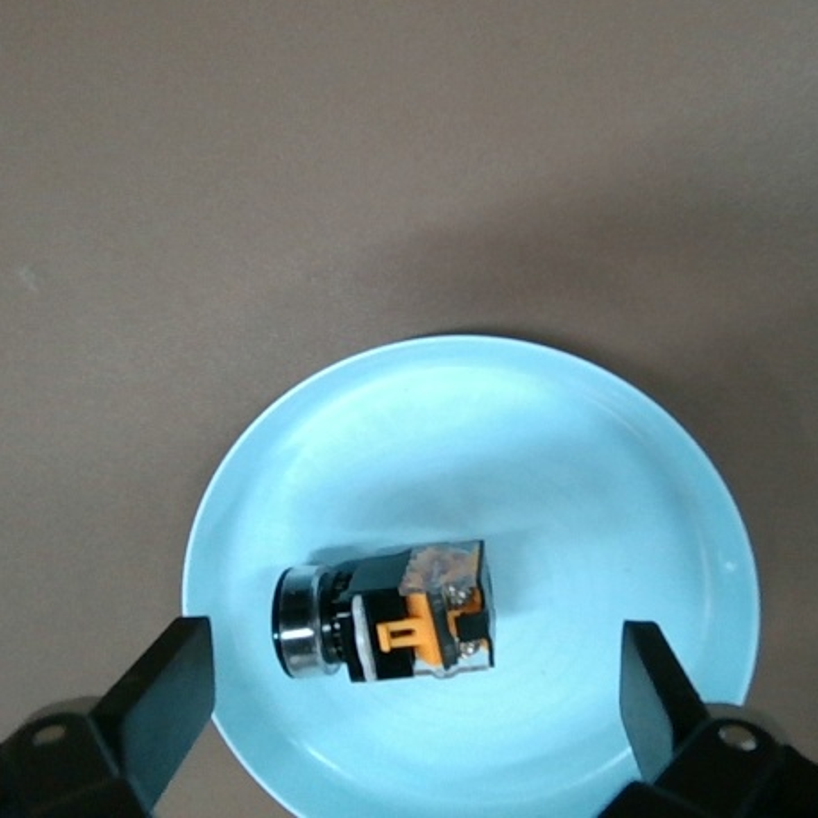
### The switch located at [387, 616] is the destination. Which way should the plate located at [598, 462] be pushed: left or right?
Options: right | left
left

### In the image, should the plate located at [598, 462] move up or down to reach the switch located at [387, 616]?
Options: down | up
down

